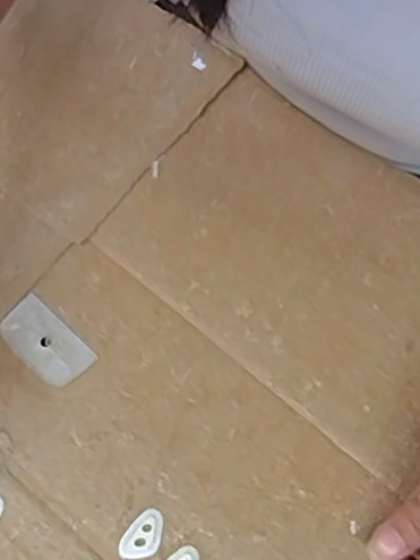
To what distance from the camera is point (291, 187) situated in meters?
0.387

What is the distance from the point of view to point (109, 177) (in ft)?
1.248

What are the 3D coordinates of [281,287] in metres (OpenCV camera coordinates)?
(0.040, 0.004, 0.365)

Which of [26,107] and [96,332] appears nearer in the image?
[96,332]

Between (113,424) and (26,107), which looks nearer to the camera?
(113,424)

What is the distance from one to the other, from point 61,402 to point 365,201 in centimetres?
21.1

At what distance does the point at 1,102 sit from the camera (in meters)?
0.404

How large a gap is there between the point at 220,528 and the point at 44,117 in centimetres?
26.0

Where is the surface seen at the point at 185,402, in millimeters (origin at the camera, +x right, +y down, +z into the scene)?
(-13, 65, 339)

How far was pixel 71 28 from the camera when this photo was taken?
0.426m

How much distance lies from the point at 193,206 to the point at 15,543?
20.3 centimetres

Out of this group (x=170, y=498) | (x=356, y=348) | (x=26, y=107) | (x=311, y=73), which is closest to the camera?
(x=311, y=73)

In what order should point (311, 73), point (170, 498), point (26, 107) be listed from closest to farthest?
point (311, 73), point (170, 498), point (26, 107)

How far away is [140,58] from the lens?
414 millimetres

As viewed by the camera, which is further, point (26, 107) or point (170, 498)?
point (26, 107)

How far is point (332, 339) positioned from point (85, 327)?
0.136 metres

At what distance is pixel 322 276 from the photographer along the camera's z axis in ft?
1.210

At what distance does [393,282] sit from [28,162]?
226 mm

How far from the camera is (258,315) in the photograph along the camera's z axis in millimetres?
358

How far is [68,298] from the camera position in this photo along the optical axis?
1.162ft

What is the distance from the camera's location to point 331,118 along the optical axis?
0.403 metres

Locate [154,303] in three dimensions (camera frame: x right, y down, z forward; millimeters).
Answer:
(-31, 13, 357)

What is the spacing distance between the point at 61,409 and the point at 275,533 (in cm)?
12.5
